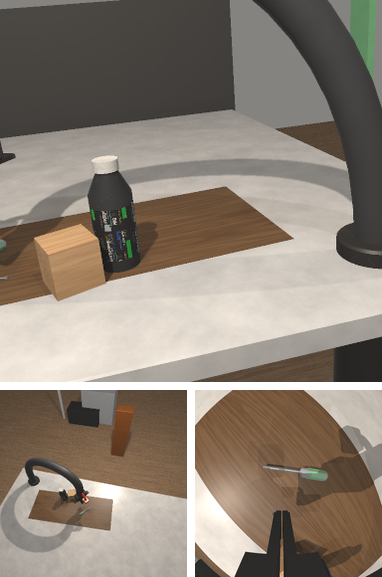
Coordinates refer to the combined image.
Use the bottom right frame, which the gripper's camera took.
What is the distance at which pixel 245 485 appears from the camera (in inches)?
5.75

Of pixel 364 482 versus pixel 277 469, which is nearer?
pixel 277 469

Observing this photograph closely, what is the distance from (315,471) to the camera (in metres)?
0.138

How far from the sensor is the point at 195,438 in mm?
130

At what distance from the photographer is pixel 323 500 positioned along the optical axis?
6.18 inches

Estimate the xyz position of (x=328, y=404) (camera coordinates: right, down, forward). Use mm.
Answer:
(74, -139, 142)

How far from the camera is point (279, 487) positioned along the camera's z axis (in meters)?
0.150

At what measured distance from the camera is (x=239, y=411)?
0.436 ft

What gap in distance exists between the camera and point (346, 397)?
0.468ft

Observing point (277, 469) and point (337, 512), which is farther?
point (337, 512)

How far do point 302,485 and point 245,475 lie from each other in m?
0.084

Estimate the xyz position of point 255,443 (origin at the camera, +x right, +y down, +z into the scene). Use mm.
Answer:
(-47, -58, 141)

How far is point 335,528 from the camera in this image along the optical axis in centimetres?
16.5

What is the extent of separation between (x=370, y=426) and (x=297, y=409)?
0.515ft

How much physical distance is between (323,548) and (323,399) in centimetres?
27.3

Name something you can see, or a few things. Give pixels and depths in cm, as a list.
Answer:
- screwdriver (303, 472): 13.6 cm

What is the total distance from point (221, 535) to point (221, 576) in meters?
2.278
